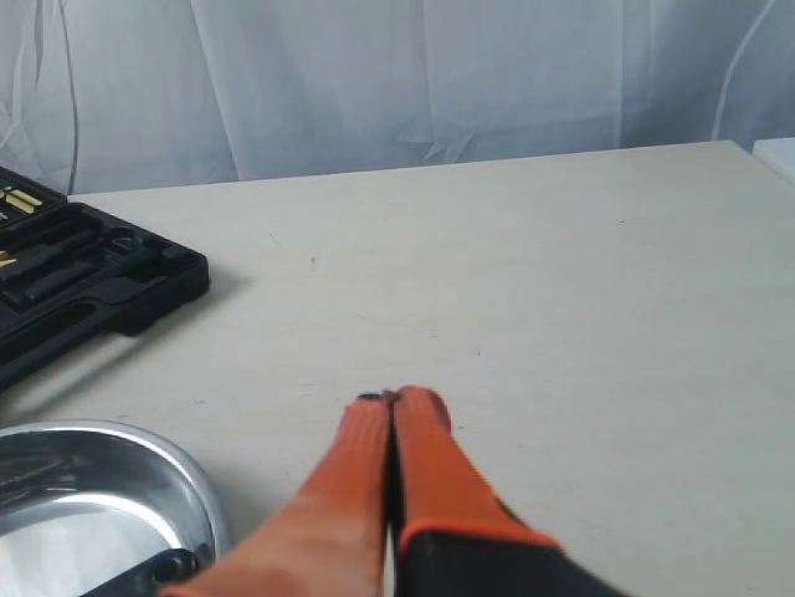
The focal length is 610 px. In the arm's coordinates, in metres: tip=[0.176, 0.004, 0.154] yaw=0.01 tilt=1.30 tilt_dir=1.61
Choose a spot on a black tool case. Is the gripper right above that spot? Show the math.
Black tool case: at (83, 274)
Where the gripper would land: below the picture
Offset right in the picture ≈ -0.259 m
Offset up in the picture ≈ 0.316 m
Picture right, in the arm's axes = (cos(yaw), sin(yaw)) = (cos(0.01), sin(0.01)) = (1.000, 0.010)
Picture up, in the arm's axes = (-sin(yaw), cos(yaw)) = (-0.010, 1.000)
Move = offset right × picture right + offset up × picture up = -0.259 × (1.000, 0.010) + 0.316 × (-0.010, 1.000) = (-0.262, 0.313) m
Goal = tip + move = (0.176, 0.004) + (-0.262, 0.313) = (-0.086, 0.317) m
Distance to move = √((-0.262)² + 0.313²) = 0.408 m
Lined up (within 0.02 m)? 0.408 ≥ 0.02, so no
